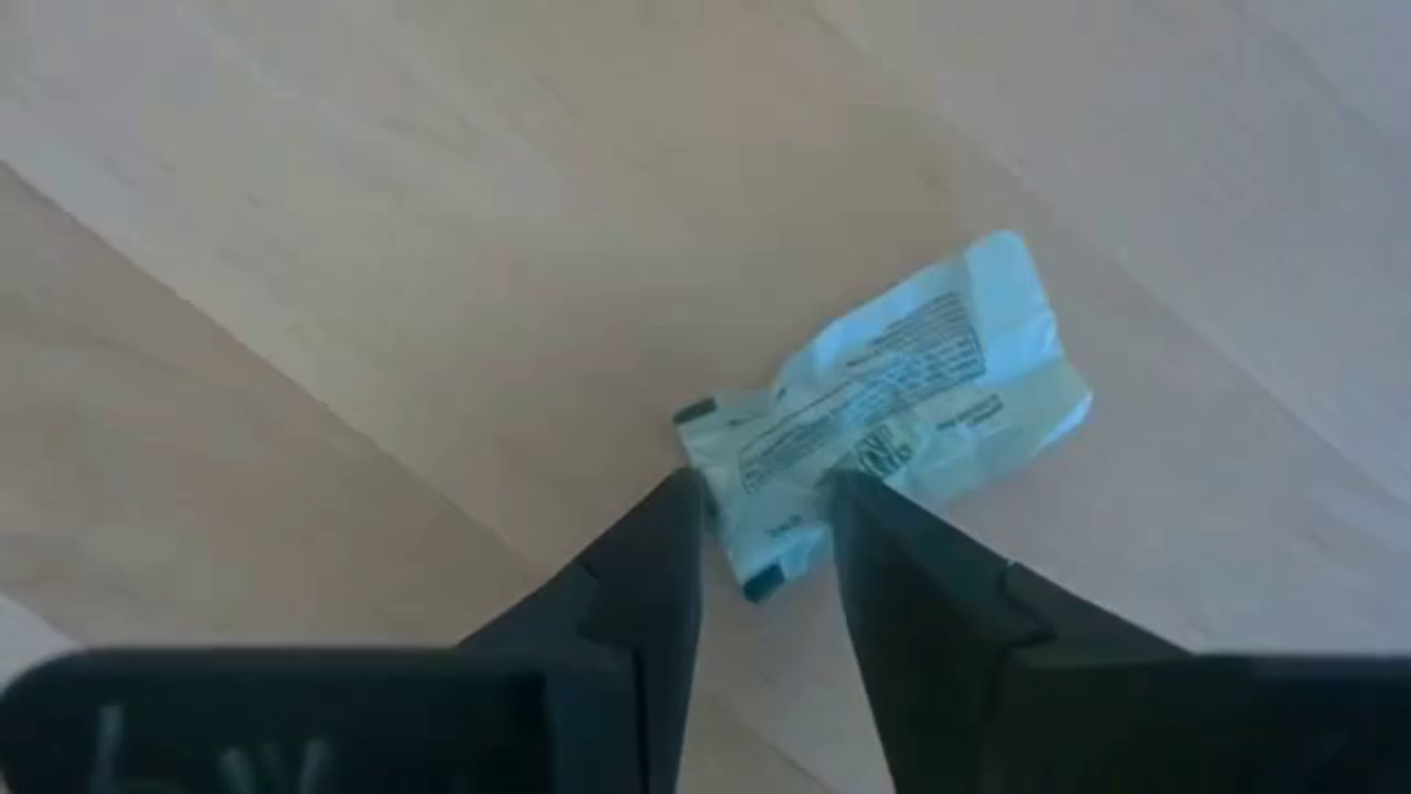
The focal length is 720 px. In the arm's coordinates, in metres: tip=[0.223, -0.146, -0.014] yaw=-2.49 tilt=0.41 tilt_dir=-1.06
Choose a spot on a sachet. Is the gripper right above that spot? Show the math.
Sachet: pixel (894, 409)
Spot straight below the gripper: (775, 518)
Error right in the picture ≈ 0.016 m
Error up in the picture ≈ 0.016 m
Picture right, in the arm's axes = (cos(yaw), sin(yaw)) = (cos(-2.49), sin(-2.49)) = (-0.795, -0.606)
Picture up, in the arm's axes = (-sin(yaw), cos(yaw)) = (0.606, -0.795)
Move = error right * picture right + error up * picture up = 0.016 * (-0.795, -0.606) + 0.016 * (0.606, -0.795) = (-0.003, -0.022) m
Target = tip + move = (0.223, -0.146) + (-0.003, -0.022) = (0.220, -0.168) m
Distance to move = sqrt((-0.003)^2 + (-0.022)^2) = 0.022 m
Lined up (within 0.02 m)? 0.022 >= 0.02, so no
